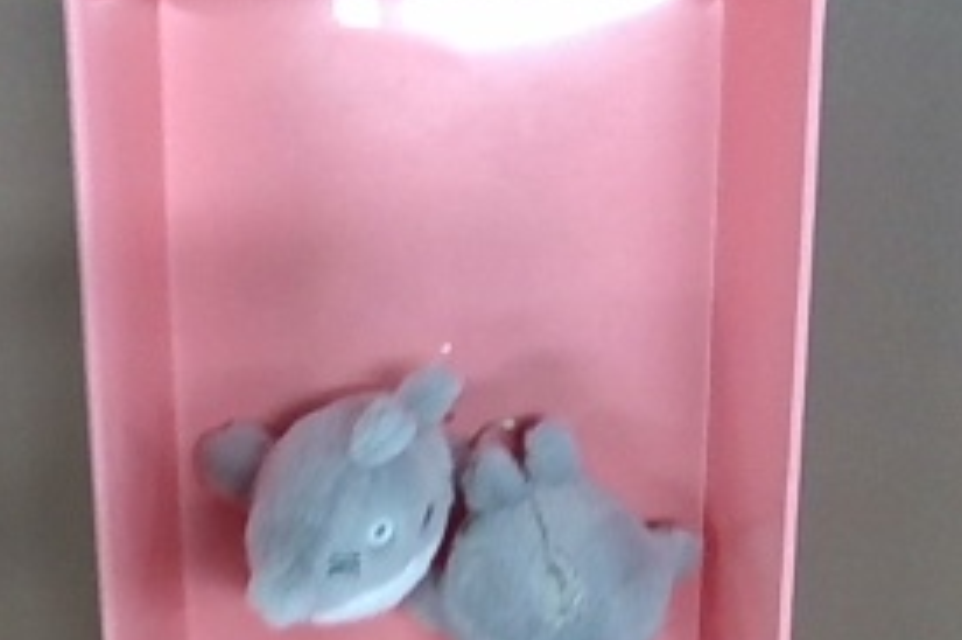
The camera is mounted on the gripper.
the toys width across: 7.8 cm
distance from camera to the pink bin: 53.8 cm
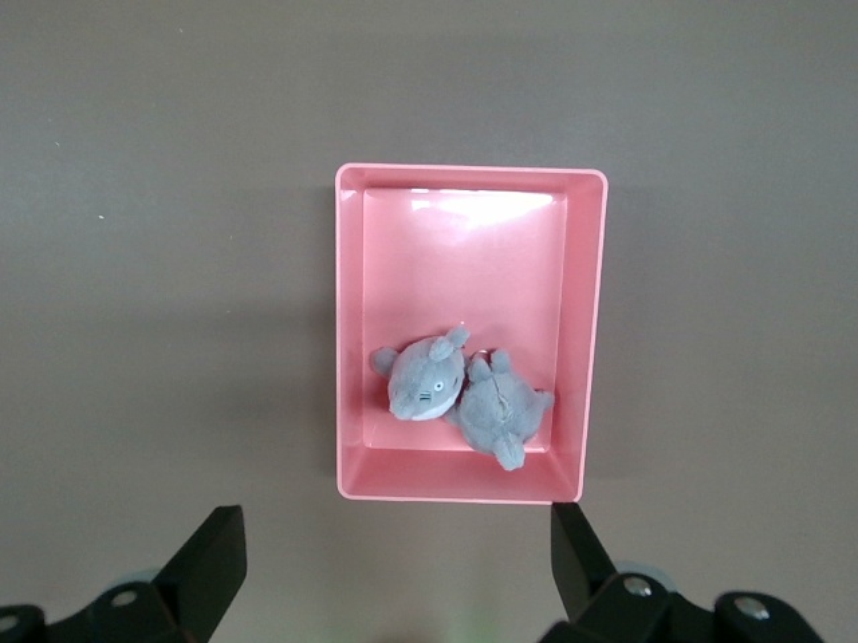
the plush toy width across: 8.1 cm
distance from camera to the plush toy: 53.3 cm
